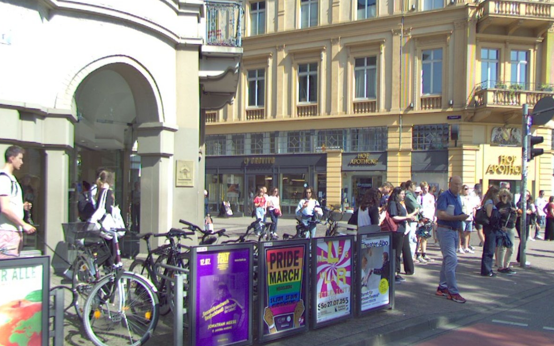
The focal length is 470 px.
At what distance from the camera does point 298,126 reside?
89.8 ft

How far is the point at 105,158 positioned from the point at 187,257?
747 centimetres

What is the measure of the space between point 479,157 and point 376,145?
5.23 metres

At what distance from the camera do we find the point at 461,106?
23.8 meters

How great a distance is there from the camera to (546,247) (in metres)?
14.3

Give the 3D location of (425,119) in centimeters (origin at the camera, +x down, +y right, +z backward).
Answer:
(-262, 767, -2467)

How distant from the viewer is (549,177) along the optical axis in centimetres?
2428

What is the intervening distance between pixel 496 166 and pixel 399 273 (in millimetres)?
17924

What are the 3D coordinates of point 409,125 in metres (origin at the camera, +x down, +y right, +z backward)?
(-2.40, 6.93, -24.93)

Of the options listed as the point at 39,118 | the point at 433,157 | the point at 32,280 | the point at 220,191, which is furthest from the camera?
the point at 220,191

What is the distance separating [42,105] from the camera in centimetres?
775

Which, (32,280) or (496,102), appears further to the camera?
(496,102)

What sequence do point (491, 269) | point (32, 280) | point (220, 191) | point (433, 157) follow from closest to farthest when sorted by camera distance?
point (32, 280) → point (491, 269) → point (433, 157) → point (220, 191)

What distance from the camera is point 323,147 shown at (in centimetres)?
2684

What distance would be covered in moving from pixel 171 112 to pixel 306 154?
17866 mm

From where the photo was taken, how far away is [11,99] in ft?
23.4

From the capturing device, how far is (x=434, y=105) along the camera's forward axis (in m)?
24.7

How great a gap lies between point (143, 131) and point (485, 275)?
23.8ft

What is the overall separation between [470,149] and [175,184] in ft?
59.5

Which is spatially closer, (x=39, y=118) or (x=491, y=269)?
(x=39, y=118)

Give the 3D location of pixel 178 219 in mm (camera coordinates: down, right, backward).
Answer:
(956, -2104, -9807)

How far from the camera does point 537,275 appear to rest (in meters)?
9.28

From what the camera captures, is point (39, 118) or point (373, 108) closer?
point (39, 118)
